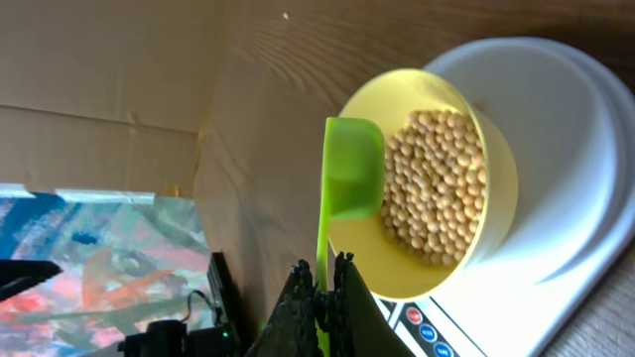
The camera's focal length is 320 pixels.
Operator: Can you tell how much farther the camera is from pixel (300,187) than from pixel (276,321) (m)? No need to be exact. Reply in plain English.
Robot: by 0.35 meters
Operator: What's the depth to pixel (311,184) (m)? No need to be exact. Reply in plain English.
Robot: The depth is 0.39 meters.
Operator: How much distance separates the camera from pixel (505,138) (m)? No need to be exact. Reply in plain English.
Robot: About 0.16 meters.
